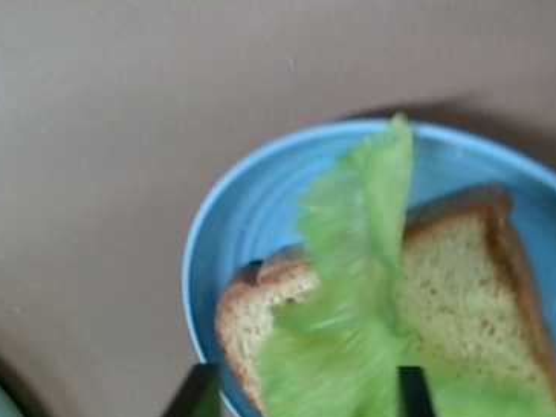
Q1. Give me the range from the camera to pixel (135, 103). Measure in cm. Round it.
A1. 27cm

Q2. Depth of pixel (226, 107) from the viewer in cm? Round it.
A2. 25cm

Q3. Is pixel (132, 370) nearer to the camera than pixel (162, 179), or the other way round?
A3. pixel (162, 179)

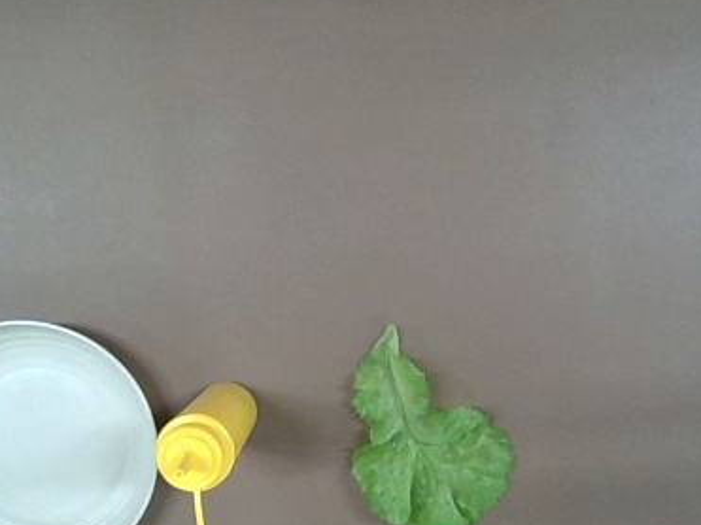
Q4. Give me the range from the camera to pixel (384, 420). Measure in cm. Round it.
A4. 56cm

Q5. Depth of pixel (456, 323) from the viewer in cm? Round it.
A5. 57cm

